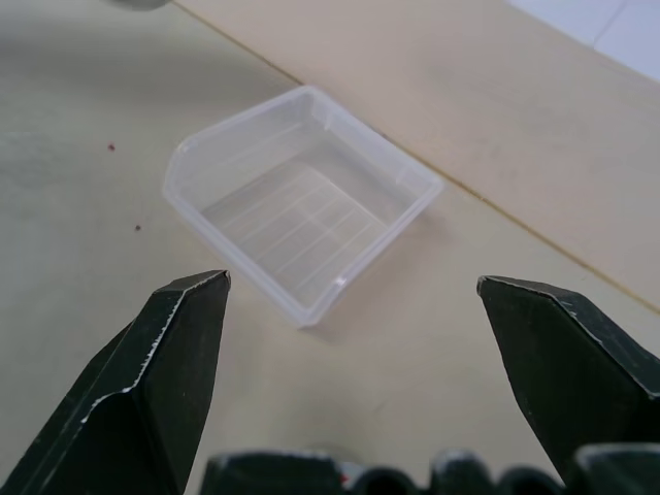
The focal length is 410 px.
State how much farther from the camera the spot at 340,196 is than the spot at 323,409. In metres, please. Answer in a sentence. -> The difference in camera distance, the spot at 340,196 minus the spot at 323,409, is 0.085 meters.
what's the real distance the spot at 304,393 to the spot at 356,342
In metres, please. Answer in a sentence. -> The vector from the spot at 304,393 to the spot at 356,342 has a length of 0.034 meters.
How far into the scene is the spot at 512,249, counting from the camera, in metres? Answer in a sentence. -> The spot at 512,249 has a depth from the camera of 0.254 meters.
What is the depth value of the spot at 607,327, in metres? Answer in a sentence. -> The camera sees the spot at 607,327 at a depth of 0.067 meters.
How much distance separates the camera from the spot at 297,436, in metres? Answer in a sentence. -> The camera is separated from the spot at 297,436 by 0.150 meters.
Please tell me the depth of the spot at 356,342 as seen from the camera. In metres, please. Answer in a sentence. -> The image puts the spot at 356,342 at a depth of 0.183 meters.
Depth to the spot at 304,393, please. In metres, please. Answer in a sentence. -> The spot at 304,393 appears at a camera distance of 0.162 meters.
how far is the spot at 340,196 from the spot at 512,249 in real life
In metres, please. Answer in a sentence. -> Taking depth into account, the spot at 512,249 and the spot at 340,196 are 0.113 meters apart.
